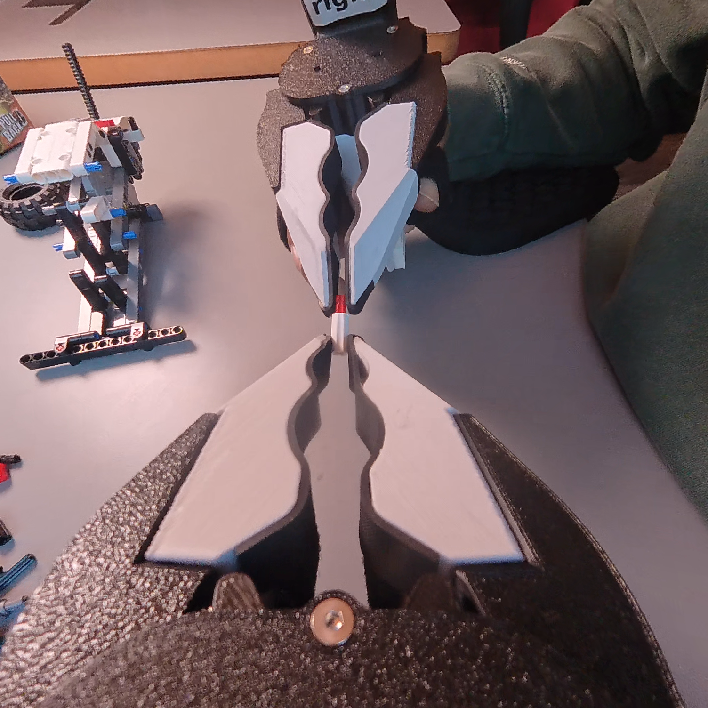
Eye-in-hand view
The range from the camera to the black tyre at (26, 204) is 0.324 m.
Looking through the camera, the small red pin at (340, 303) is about 0.156 m away.
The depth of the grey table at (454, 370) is 0.240 m.
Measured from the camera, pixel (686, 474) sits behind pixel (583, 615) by 0.136 m.
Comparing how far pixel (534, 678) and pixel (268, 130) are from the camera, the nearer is pixel (534, 678).
